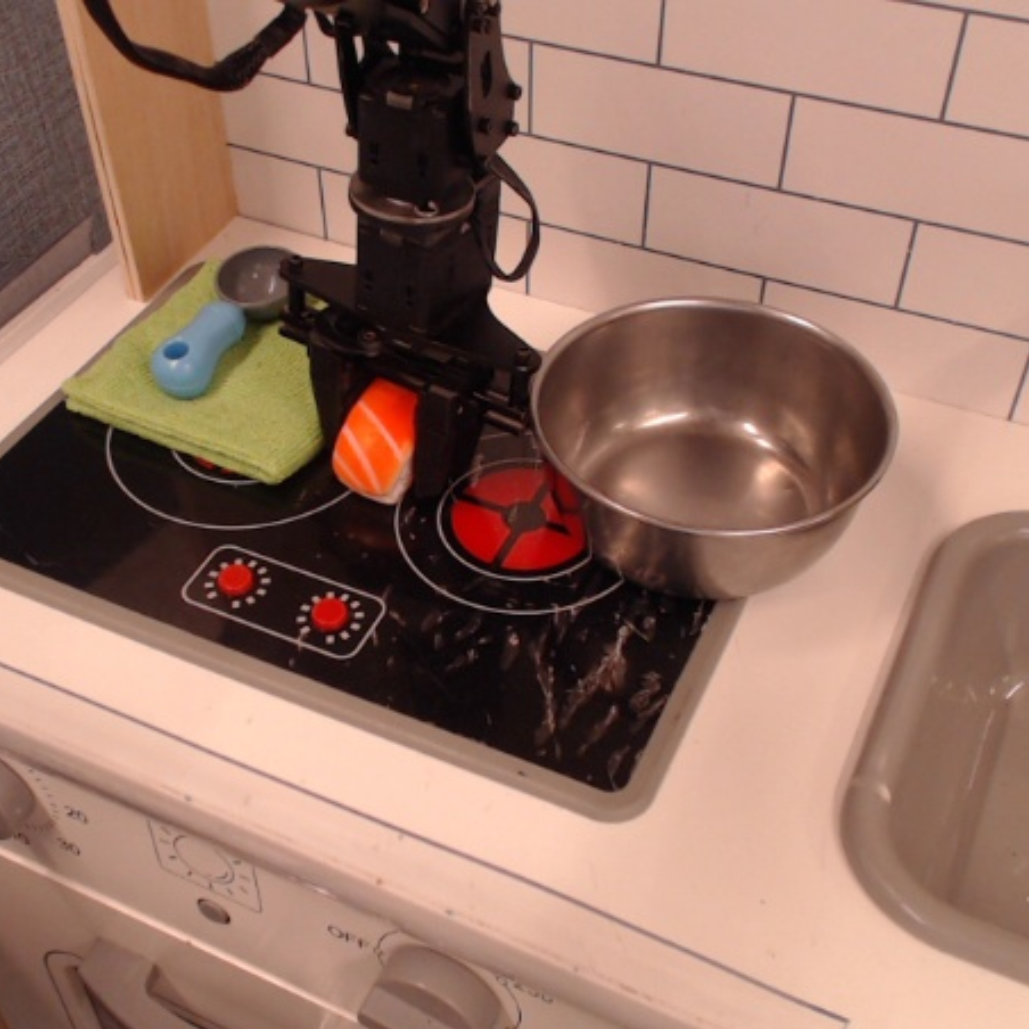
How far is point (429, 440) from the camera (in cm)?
47.4
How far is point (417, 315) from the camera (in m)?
0.449
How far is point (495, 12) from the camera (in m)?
0.395
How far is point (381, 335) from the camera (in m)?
0.459
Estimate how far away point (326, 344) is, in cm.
47.6
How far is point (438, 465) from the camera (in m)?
0.479
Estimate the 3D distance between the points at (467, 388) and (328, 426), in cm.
6.4
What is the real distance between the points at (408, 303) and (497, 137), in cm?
5.9
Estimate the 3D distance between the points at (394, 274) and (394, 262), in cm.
0.4
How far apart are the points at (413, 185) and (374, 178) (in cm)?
1.3
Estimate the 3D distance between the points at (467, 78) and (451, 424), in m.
0.116
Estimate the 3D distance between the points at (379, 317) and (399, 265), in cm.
2.4
